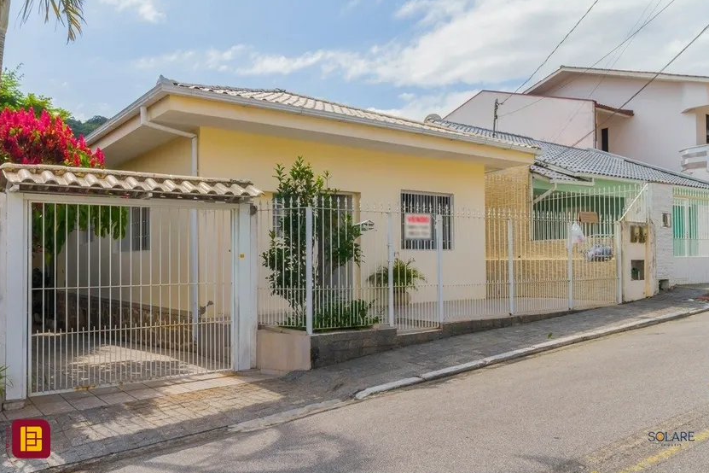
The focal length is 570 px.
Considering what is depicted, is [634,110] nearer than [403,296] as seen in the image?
No

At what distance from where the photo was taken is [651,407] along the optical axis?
5.26m

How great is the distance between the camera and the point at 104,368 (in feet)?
25.2

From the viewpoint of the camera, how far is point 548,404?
558 cm

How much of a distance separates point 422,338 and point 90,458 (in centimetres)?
519

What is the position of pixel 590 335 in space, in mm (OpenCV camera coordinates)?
(3765, 1570, 9067)

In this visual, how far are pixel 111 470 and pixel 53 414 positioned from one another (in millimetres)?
1643

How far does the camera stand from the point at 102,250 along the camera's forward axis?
12554 mm

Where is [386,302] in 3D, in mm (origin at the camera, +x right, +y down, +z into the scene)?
(476, 998, 8567)

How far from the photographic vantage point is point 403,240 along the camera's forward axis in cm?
1105

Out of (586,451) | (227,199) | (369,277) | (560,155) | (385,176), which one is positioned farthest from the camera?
(560,155)

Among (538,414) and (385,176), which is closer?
(538,414)

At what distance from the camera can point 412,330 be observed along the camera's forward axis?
8755mm

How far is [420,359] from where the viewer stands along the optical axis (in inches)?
309

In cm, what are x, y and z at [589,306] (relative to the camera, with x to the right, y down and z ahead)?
(468, 139, 1136)

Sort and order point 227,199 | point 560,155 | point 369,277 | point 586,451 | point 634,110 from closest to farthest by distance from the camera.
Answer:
point 586,451 < point 227,199 < point 369,277 < point 560,155 < point 634,110

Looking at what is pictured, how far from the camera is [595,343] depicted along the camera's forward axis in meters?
8.64

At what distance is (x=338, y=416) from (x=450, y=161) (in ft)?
24.9

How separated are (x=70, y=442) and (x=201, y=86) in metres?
5.95

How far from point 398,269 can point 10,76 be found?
1599cm

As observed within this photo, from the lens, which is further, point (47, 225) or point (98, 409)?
point (47, 225)

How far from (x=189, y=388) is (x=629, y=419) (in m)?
4.84

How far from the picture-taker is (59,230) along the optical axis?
801 cm
